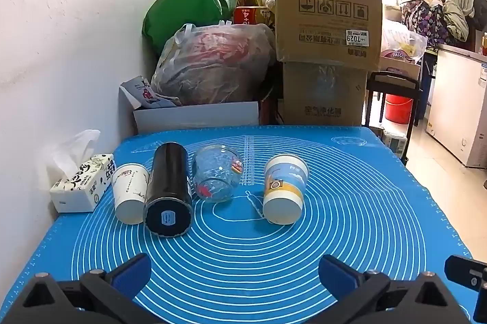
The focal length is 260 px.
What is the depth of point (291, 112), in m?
0.698
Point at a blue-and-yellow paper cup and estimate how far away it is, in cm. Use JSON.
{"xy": [283, 189], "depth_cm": 32.1}
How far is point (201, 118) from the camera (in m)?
0.656
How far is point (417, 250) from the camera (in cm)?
27.8
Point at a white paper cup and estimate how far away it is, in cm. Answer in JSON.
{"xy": [130, 191], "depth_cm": 34.5}
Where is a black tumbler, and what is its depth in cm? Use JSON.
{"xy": [168, 196], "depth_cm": 31.0}
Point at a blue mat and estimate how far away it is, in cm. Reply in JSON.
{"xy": [355, 212], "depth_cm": 35.5}
